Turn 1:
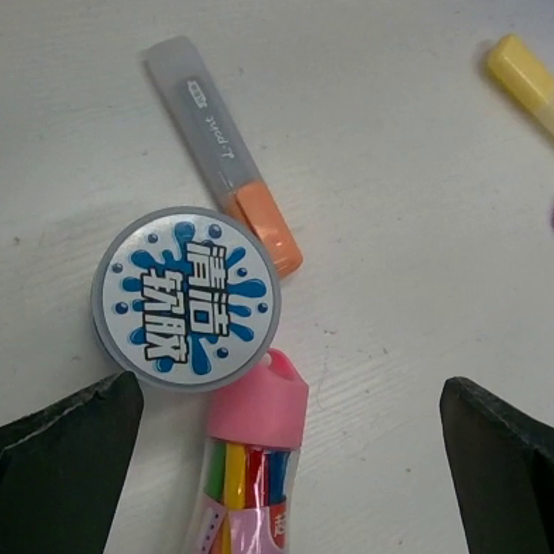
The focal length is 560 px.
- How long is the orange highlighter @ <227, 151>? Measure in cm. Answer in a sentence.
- It measures roughly 12.0 cm.
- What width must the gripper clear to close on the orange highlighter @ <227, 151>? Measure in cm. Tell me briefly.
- 2.6 cm wide.
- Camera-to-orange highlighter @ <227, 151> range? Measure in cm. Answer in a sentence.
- It's about 25.2 cm away.
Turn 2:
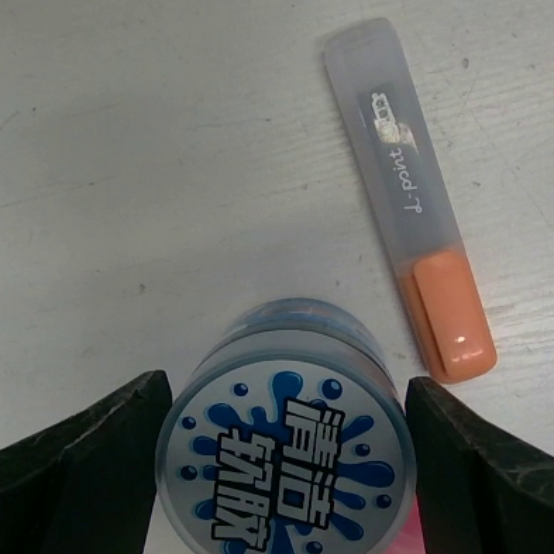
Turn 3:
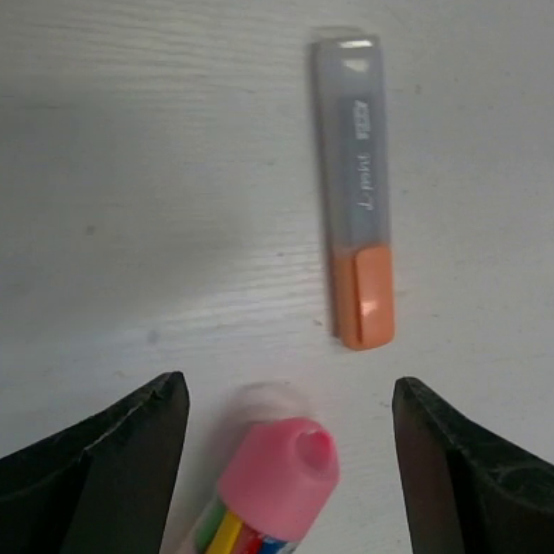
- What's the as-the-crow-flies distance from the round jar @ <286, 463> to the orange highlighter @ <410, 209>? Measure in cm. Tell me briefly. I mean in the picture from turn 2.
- Roughly 8.9 cm.
